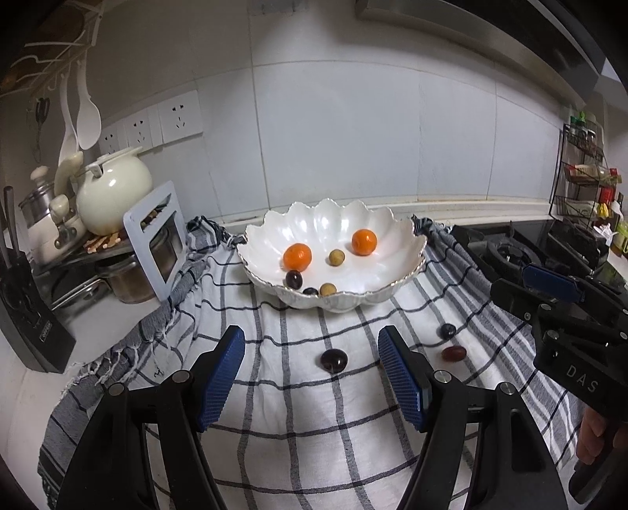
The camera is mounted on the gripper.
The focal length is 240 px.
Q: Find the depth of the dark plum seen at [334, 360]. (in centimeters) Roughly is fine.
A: 24 cm.
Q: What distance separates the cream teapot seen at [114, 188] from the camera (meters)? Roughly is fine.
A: 0.27 m.
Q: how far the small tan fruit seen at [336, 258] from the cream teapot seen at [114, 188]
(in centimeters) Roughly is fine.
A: 38 cm.
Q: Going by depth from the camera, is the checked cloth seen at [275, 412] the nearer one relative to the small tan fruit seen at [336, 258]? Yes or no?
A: Yes.
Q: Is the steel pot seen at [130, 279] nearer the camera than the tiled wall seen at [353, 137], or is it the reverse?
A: The steel pot.
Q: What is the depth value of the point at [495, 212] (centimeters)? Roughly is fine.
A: 55 cm.
